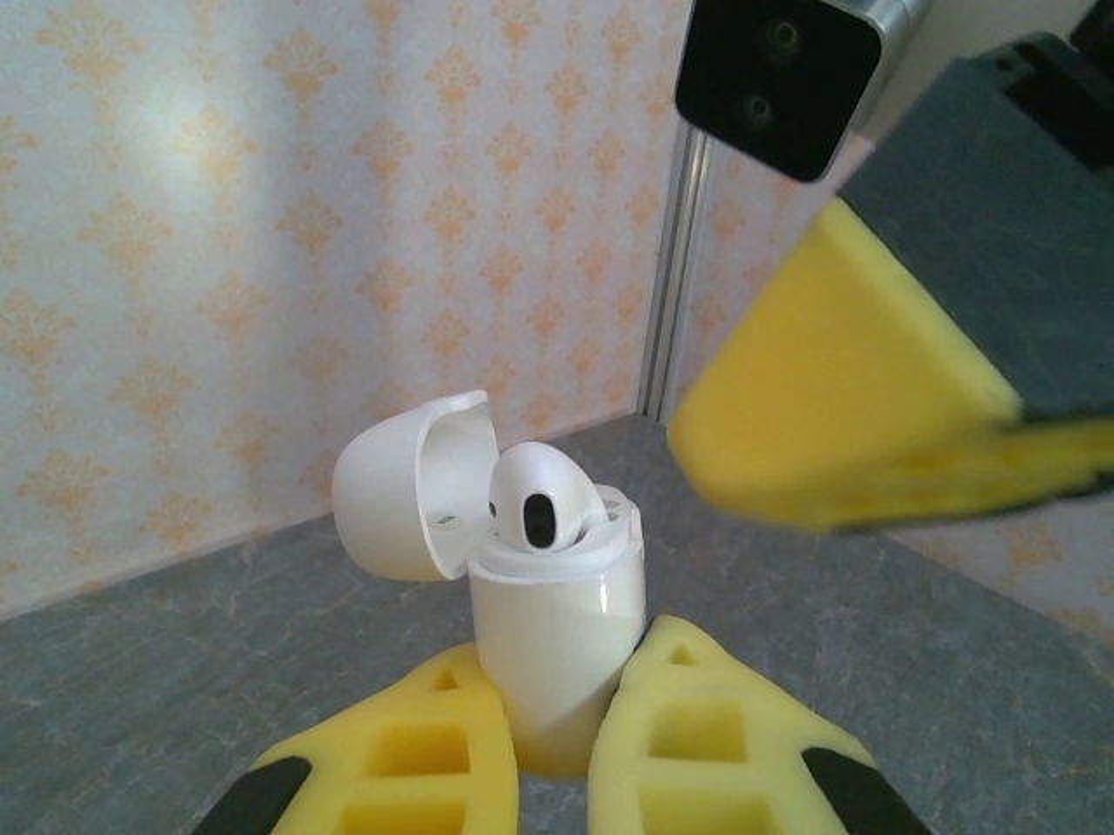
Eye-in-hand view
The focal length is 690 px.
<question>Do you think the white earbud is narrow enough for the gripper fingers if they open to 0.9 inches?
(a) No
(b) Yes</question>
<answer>b</answer>
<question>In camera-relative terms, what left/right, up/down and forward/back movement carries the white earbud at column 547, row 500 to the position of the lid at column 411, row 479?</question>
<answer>Left: 0.6 inches / up: 0.1 inches / back: 0.1 inches</answer>
